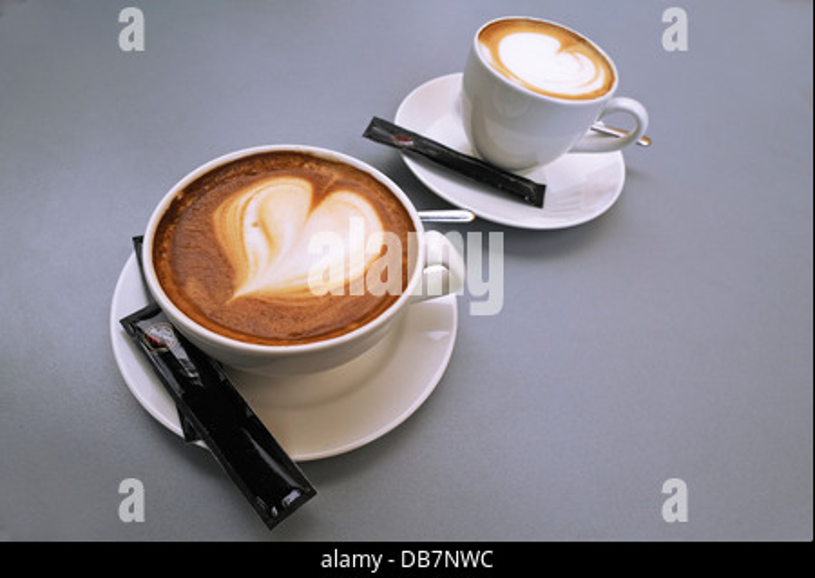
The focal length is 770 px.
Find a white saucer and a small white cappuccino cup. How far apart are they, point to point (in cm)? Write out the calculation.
White saucer: pixel (317, 394), depth ≈ 35.0 cm
Small white cappuccino cup: pixel (540, 95), depth ≈ 42.7 cm
Difference across the image ≈ 19.4 cm
Depth difference = 42.7 - 35.0 = 7.7 cm
Straight-line distance = √(difference across the image² + depth difference²) = √(19.4² + 7.7²) = 20.9 cm
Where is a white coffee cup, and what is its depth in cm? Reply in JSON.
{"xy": [317, 352], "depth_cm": 31.3}
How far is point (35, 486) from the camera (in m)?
0.340
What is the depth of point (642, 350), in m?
0.419
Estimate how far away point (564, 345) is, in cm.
41.5
